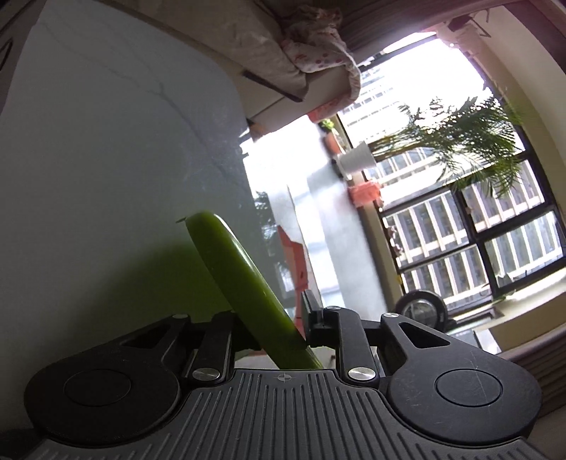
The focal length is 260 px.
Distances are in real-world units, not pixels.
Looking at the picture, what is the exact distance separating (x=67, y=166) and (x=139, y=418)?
10.03 inches

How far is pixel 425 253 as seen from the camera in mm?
2566

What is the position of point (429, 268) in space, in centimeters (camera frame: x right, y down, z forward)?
(155.4, 38.0, 252.9)

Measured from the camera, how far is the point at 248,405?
0.05 metres

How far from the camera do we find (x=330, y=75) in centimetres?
108.6

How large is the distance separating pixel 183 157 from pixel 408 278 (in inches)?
110.42

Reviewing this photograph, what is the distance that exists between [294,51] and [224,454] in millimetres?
1263

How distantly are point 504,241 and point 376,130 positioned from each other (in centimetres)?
182.5

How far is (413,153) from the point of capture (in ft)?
7.96

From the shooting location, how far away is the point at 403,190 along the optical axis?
2.60m

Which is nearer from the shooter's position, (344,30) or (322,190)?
(344,30)

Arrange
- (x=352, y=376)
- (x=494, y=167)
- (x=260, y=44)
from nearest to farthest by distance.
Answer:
1. (x=352, y=376)
2. (x=260, y=44)
3. (x=494, y=167)

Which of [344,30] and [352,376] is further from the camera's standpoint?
[344,30]

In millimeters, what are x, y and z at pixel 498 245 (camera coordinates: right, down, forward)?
(2223, 137, 2081)

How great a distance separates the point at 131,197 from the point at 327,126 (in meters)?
2.77

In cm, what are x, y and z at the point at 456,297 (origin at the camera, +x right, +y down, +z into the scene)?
(185.8, 69.4, 235.9)

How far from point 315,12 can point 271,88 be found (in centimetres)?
61.1

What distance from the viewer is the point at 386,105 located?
2438 millimetres

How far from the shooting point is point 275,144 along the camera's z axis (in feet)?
5.24

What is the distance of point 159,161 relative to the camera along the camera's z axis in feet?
0.98

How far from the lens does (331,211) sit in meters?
2.10

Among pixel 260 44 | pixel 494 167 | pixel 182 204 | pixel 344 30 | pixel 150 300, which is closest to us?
pixel 150 300

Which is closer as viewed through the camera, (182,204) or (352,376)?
(352,376)
